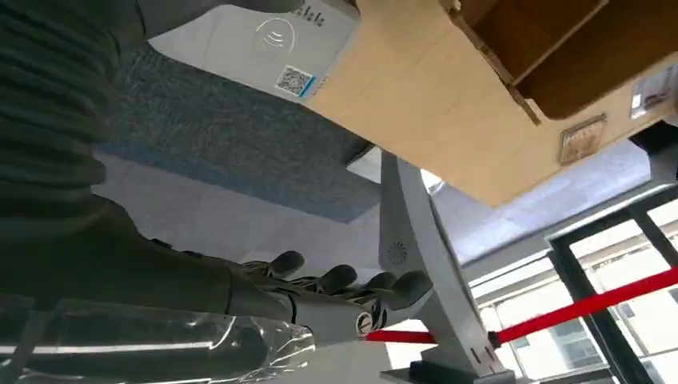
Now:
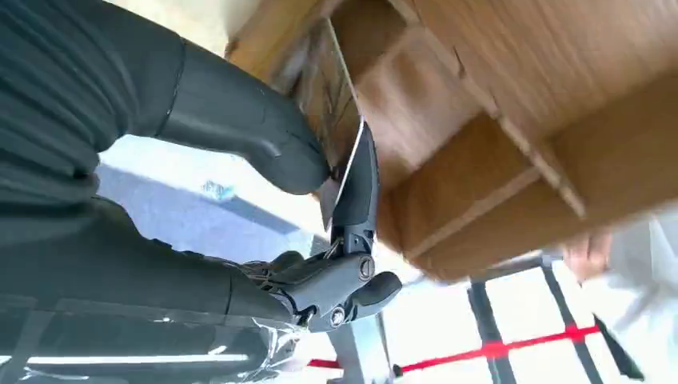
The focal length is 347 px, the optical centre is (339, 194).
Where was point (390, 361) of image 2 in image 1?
[485, 329]
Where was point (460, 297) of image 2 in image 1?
[543, 264]
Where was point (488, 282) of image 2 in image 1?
[572, 243]
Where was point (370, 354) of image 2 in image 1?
[463, 322]
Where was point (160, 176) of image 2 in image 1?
[238, 71]
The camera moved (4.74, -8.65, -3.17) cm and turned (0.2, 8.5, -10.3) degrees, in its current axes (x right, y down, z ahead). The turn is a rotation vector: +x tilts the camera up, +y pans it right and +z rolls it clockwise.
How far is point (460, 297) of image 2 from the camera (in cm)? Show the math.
Same point in image 1: (543, 264)
Lens distortion: small
With the camera's turn undone = (543, 264) rotated by (-0.2, -8.5, 10.3) degrees = (465, 289)
Shift in y = 289 - 297 = -8 px, too small to triangulate
Estimated depth ≈ 351.8 cm
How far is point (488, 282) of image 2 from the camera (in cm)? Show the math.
Same point in image 1: (572, 243)
Lens distortion: small
With the camera's turn undone = (572, 243) rotated by (-0.2, -8.5, 10.3) degrees = (493, 274)
Shift in y = 274 - 282 = -8 px, too small to triangulate
Estimated depth ≈ 344.4 cm
